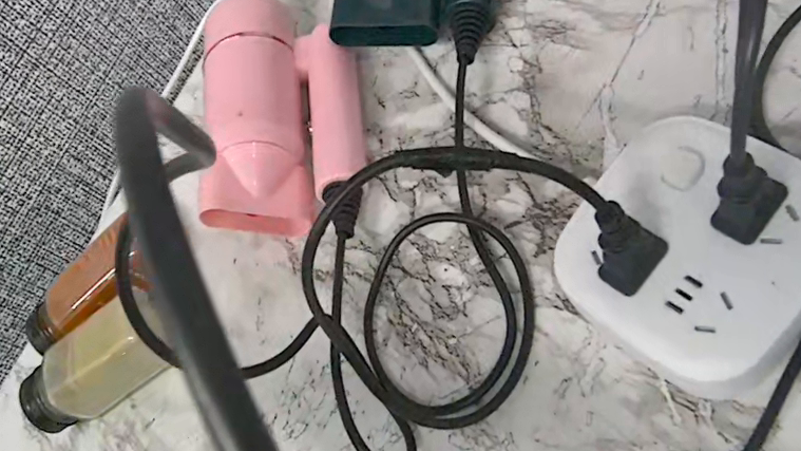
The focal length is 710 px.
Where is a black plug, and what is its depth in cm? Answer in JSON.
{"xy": [749, 190], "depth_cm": 27.2}
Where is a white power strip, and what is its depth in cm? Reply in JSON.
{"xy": [714, 318], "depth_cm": 28.7}
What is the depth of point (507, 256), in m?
0.38
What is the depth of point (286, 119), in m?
0.45
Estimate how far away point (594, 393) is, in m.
0.33
